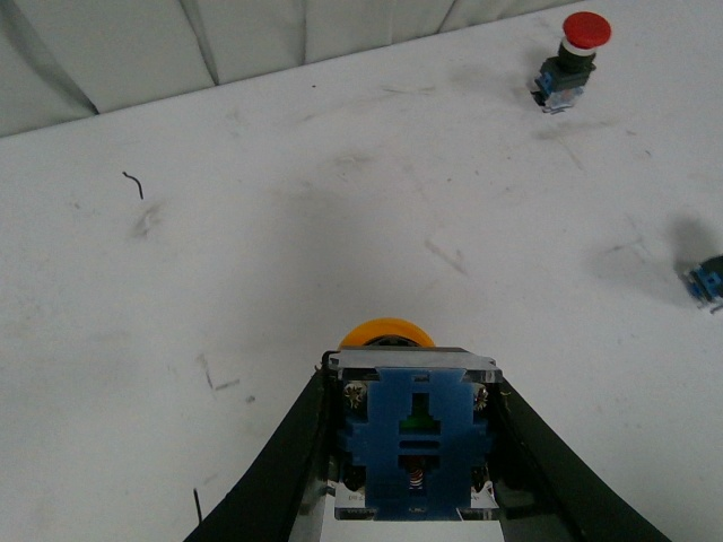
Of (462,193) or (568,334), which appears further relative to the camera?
(462,193)

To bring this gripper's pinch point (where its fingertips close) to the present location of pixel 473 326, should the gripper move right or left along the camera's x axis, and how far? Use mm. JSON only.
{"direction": "right", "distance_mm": 72}

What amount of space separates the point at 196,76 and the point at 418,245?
25.0cm

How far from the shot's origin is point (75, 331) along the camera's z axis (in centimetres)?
32.0

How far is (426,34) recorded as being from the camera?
17.78 inches

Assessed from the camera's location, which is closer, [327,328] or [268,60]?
[327,328]

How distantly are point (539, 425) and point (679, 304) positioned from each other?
329mm

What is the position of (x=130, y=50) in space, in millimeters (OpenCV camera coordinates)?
(-180, -177, 347)

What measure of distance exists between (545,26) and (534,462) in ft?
1.702

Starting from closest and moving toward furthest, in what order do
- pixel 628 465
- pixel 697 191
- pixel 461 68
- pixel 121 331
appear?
pixel 628 465 < pixel 121 331 < pixel 697 191 < pixel 461 68

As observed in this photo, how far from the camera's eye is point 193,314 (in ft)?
1.072

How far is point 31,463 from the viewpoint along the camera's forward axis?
0.283 meters

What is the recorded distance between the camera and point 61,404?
298 mm

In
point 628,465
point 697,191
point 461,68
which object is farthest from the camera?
point 461,68

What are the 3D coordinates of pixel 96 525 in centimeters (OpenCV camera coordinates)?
(-16.0, 14.9, 26.9)

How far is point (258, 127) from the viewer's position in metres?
0.403

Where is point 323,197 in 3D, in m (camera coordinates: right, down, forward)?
(-0.032, -0.067, 0.373)

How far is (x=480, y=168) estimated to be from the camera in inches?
15.27

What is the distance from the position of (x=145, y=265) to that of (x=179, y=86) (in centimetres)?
17.2

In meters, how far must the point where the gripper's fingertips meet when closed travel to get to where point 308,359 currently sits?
0.221

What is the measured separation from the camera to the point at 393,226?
36.2 cm

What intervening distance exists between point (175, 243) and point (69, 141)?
0.150 m

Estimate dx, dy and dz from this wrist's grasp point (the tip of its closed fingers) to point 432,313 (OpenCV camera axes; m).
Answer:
(0.042, 0.005, 0.229)

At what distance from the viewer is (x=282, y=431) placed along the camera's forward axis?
0.248 ft

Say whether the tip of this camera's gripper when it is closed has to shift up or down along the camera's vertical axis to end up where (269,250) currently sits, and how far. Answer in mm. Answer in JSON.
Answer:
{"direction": "up", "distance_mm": 43}

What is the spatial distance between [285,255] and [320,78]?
0.631ft

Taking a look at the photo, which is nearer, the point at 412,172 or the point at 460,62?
the point at 412,172
